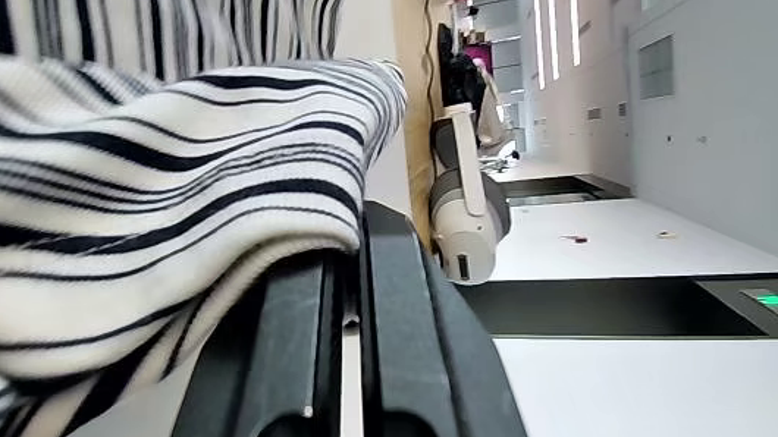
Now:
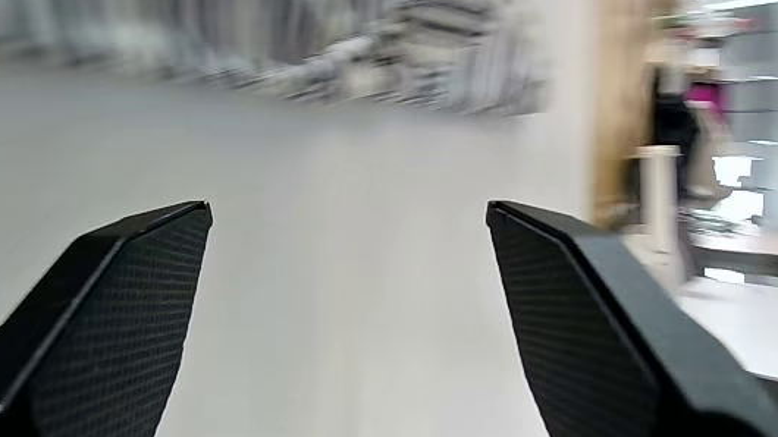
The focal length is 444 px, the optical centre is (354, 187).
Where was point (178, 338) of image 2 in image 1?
on the gripper
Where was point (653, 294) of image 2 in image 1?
on the gripper
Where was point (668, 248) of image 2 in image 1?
[481, 209]
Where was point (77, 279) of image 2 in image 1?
on the gripper
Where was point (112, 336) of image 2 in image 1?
on the gripper
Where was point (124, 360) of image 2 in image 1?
on the gripper
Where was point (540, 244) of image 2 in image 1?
on the gripper
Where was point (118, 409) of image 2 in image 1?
on the gripper
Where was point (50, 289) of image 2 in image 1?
on the gripper
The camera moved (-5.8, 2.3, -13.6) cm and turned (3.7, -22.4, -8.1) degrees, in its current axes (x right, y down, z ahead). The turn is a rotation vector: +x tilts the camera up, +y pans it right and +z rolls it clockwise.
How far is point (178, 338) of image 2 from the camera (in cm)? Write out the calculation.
In image 1: it moves with the camera, so can't triangulate
Depth ~ 8.7 cm
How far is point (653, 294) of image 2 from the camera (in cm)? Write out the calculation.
In image 1: it moves with the camera, so can't triangulate
Depth ~ 5.9 cm
